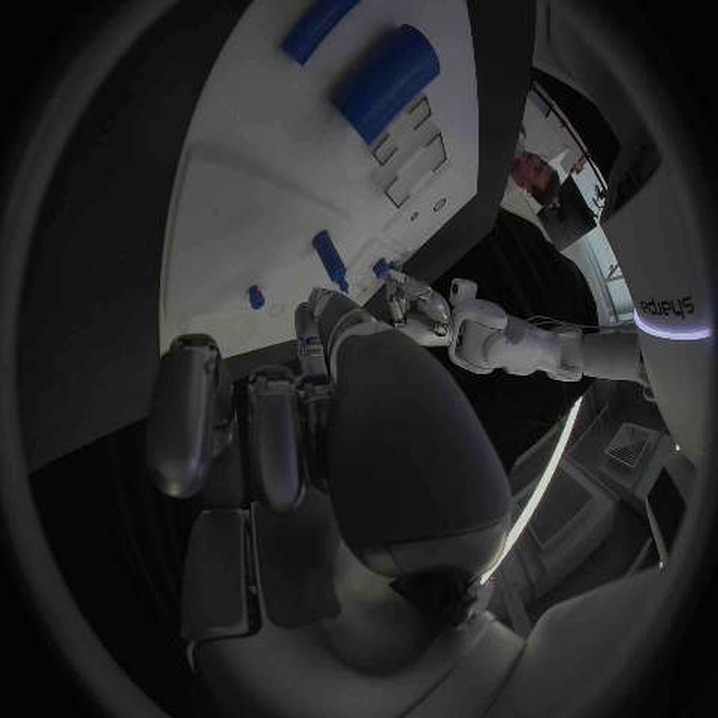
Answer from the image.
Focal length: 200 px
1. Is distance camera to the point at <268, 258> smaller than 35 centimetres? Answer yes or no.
Yes.
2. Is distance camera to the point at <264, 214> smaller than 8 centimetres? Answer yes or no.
No.
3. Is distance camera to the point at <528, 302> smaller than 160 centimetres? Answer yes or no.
Yes.
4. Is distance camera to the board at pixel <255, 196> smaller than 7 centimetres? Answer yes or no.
No.
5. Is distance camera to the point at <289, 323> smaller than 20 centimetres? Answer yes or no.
No.
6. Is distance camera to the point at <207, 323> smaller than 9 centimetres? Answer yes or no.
No.
